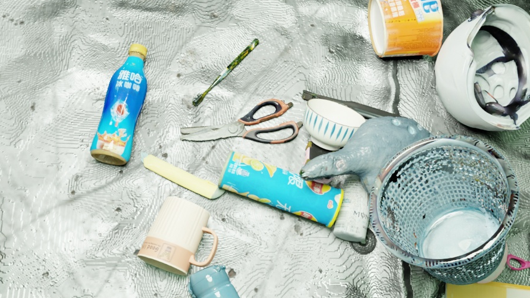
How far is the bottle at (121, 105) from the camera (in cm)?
95.0
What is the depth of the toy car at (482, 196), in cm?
105.2
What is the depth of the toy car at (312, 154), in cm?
97.7
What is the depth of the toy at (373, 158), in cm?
96.0
